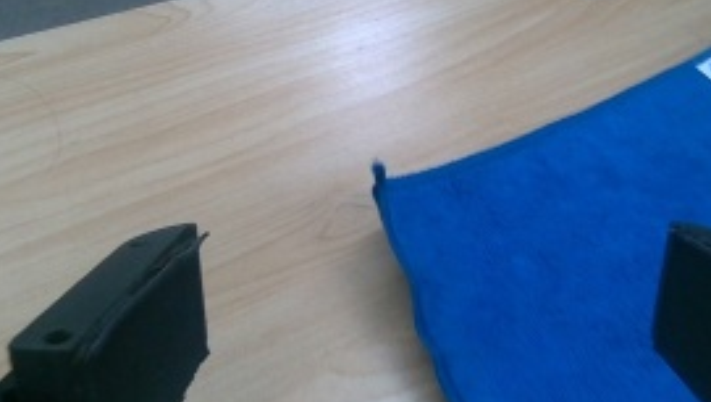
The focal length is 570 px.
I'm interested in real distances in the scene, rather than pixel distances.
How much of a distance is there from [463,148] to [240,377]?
14.5 centimetres

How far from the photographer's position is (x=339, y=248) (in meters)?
0.226

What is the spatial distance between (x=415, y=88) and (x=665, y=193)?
0.129 meters

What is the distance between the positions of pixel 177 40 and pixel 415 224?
168 mm

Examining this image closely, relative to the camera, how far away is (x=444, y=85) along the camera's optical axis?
0.297 metres

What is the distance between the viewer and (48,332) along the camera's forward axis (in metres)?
0.065

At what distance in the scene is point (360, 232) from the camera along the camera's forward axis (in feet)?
0.761

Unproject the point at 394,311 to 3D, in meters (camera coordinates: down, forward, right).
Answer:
(0.041, 0.209, 0.015)

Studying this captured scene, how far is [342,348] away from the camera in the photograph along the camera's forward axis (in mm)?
199

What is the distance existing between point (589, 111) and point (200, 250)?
0.665 ft

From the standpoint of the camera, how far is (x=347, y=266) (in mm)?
221

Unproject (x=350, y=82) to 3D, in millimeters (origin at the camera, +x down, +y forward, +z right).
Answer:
(-60, 293, -3)

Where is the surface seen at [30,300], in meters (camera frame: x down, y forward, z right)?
(0.035, 0.202, -0.115)

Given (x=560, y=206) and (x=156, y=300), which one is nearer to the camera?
(x=156, y=300)

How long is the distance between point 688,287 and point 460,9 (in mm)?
287

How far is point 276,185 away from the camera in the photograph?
0.245m

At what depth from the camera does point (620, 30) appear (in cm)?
34.3

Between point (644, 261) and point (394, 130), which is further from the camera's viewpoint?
point (394, 130)

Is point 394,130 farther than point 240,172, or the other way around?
point 394,130

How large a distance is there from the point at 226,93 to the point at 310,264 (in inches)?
4.23

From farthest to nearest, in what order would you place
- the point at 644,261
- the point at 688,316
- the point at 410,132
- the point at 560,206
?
the point at 410,132 → the point at 560,206 → the point at 644,261 → the point at 688,316

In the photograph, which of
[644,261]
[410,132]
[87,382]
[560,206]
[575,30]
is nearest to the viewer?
[87,382]

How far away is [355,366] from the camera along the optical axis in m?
0.195
